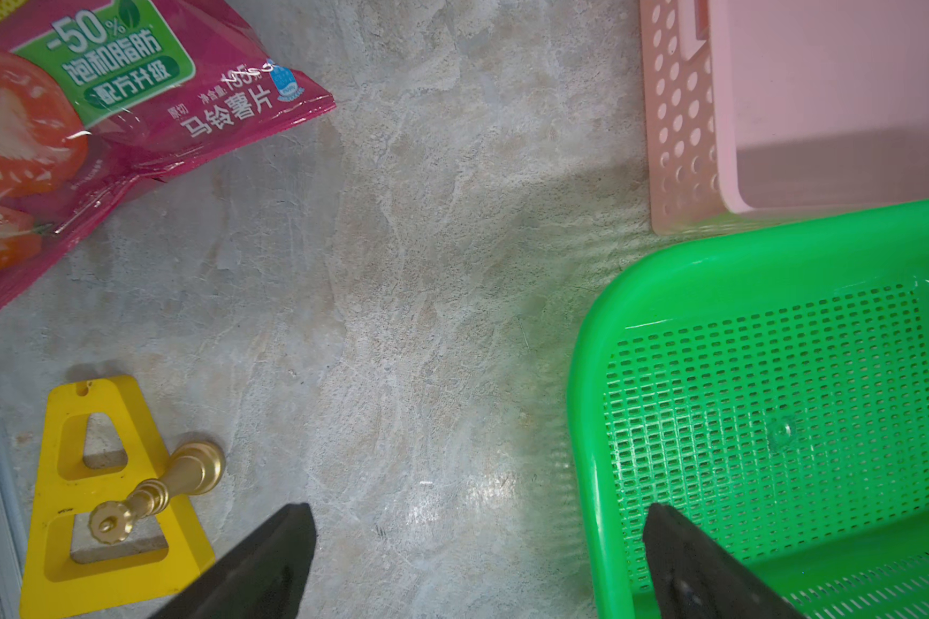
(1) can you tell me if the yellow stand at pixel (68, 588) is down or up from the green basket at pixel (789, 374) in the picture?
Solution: down
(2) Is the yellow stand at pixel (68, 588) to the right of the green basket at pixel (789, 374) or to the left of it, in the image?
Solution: left
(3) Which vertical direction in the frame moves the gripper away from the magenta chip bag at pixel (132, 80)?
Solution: down
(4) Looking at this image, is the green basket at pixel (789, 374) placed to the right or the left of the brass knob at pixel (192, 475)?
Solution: right
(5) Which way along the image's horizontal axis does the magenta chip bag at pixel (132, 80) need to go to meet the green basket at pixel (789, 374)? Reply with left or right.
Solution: right
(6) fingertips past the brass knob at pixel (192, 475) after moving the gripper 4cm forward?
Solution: No
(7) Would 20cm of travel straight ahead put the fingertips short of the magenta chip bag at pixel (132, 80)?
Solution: No
